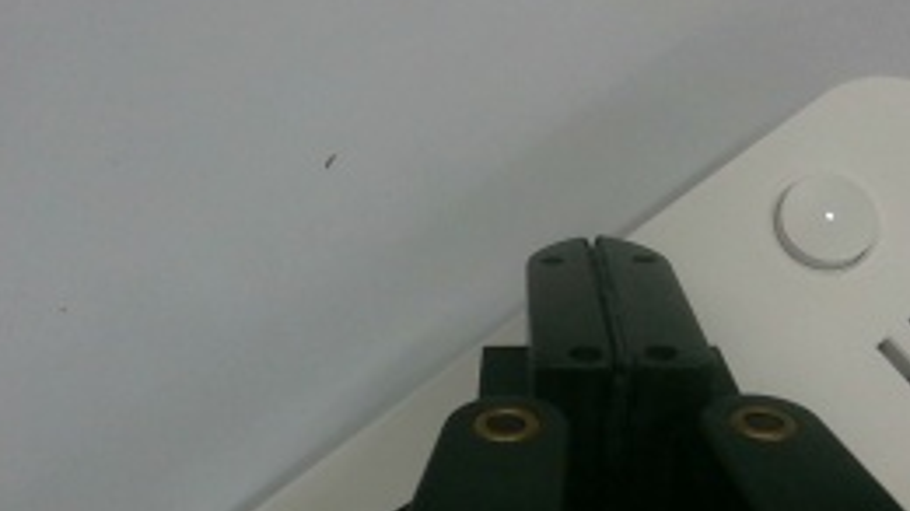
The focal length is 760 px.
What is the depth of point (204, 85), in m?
0.163
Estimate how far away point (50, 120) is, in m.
0.162
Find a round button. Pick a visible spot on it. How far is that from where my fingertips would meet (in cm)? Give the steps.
Where the fingertips would meet: pixel (608, 386), depth ≈ 11.2 cm
Round button: pixel (824, 211), depth ≈ 11.2 cm
Ahead = object depth - fingertip depth = 11.2 - 11.2 = 0.0 cm
Right of the fingertips ≈ 3.2 cm
Down from the fingertips ≈ -2.6 cm
Total distance = √(ahead² + right² + down²) = √(0.0² + 3.2² + (-2.6)²) = 4.1 cm
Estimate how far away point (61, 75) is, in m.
0.166
